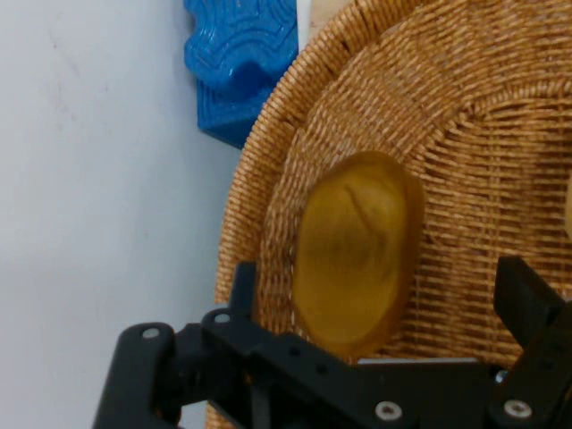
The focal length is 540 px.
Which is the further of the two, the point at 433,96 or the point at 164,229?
the point at 164,229

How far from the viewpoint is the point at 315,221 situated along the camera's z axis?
0.237 metres

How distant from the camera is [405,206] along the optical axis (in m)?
0.230

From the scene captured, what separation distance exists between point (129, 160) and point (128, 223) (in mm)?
49

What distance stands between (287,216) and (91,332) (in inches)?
7.76

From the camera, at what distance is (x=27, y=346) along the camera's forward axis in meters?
0.340

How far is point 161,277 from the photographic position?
444 millimetres

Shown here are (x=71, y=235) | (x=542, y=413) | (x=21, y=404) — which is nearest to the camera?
(x=542, y=413)

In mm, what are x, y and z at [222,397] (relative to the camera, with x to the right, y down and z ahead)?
(-16, 46, 136)

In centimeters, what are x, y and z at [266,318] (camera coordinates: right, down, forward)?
(-0.9, 5.1, 26.0)

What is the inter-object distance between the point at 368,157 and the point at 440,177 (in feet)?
0.154

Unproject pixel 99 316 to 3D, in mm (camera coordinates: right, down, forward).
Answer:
(-133, 74, 387)

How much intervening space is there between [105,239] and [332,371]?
0.322 metres

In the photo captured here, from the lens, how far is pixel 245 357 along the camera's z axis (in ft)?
0.396

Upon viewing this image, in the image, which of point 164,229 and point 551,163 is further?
point 164,229

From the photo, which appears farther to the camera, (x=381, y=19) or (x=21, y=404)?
(x=21, y=404)

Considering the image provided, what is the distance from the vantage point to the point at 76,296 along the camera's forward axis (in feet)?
1.221

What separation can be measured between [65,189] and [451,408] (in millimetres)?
326

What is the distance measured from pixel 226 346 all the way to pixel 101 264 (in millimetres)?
290

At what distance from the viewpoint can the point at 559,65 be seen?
0.251m

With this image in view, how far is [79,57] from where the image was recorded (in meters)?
0.384

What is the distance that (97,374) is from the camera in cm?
38.3

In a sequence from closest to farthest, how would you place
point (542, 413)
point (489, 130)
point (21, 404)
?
point (542, 413), point (489, 130), point (21, 404)
